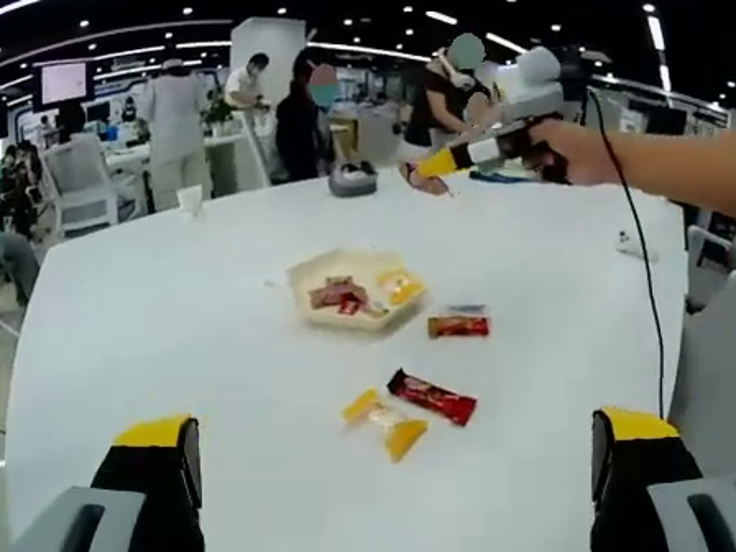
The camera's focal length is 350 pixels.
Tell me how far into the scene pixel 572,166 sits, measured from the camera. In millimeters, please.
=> roughly 304 millimeters
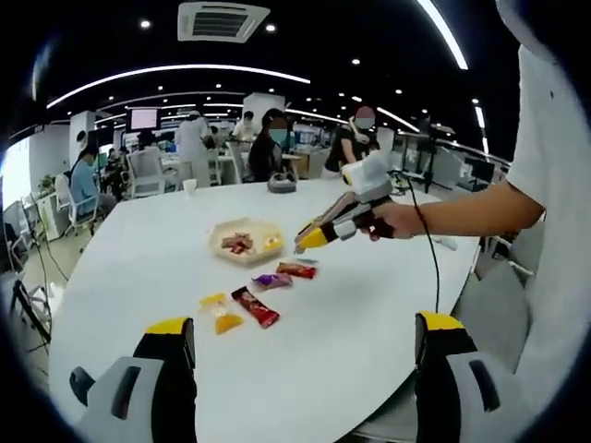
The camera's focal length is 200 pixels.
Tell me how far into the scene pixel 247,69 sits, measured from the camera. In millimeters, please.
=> roughly 2950 millimeters
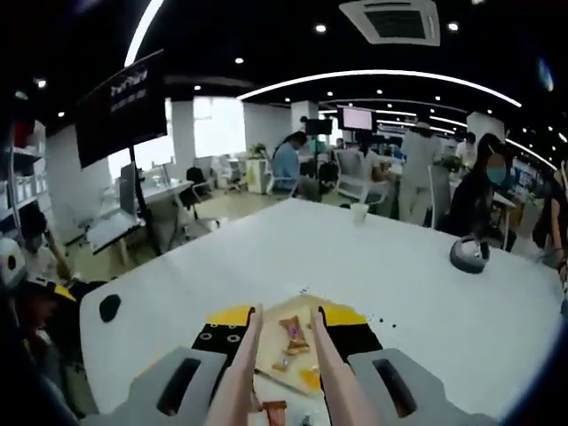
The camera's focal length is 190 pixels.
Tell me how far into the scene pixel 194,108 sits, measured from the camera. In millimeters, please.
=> roughly 3911 millimeters
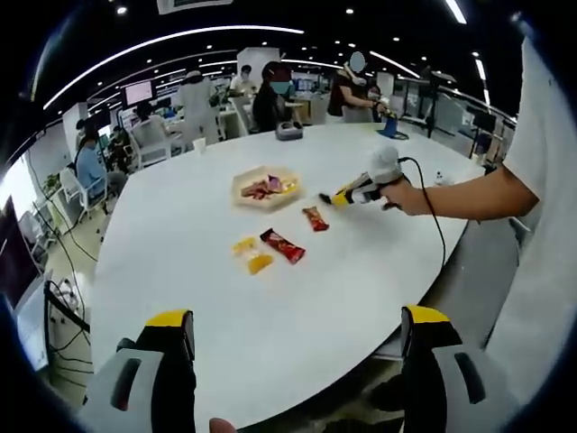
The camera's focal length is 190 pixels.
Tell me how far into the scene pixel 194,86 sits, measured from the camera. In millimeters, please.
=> roughly 1580 millimeters
